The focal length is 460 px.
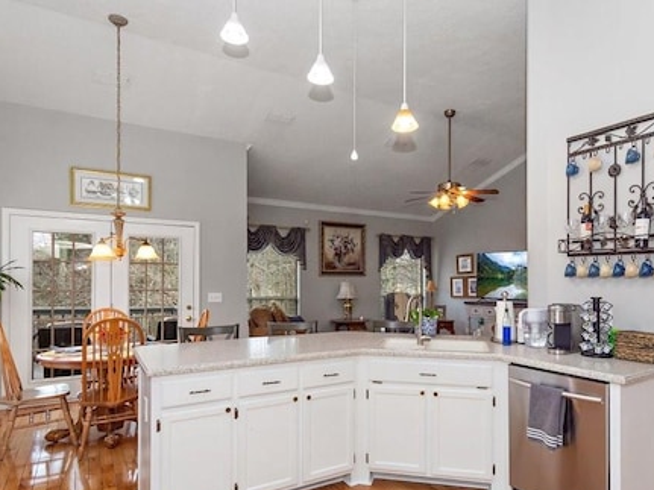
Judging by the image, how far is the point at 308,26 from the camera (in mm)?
3961

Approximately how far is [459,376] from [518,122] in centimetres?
455

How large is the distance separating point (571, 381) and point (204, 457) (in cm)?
195

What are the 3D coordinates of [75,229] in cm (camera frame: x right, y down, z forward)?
(-267, -14, 522)

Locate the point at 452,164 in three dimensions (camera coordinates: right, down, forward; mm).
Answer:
(2056, -1288, 7341)

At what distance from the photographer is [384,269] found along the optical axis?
9.03 metres

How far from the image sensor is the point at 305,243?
325 inches

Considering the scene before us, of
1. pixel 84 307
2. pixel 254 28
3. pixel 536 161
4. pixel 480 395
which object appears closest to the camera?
pixel 480 395

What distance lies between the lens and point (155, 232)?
5.56 m

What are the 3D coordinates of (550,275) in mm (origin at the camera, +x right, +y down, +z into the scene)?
(1551, 211, 3036)

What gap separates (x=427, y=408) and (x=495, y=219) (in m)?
6.21

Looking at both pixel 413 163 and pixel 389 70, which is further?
pixel 413 163

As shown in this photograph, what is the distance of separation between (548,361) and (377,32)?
302 centimetres

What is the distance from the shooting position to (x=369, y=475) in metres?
2.83

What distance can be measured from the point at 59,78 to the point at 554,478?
17.4 feet

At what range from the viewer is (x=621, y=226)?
2620 mm

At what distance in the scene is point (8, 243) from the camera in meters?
4.96

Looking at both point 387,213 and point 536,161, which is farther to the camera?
point 387,213

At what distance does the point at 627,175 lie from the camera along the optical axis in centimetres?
265

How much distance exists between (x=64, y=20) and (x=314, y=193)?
14.2ft

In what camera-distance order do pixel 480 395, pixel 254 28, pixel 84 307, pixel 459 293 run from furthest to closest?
pixel 459 293 > pixel 84 307 > pixel 254 28 > pixel 480 395

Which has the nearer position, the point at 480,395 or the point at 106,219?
the point at 480,395

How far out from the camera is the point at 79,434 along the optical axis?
12.7 feet
